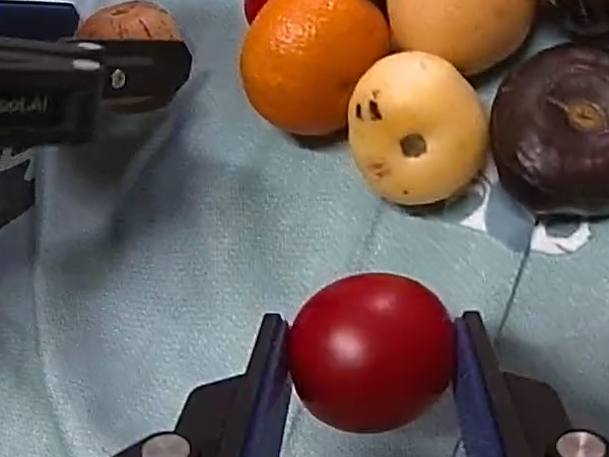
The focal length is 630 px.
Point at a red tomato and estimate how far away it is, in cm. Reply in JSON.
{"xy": [371, 351], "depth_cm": 10.6}
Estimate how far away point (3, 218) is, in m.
0.21
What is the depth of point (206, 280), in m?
0.18
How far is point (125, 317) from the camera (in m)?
0.18
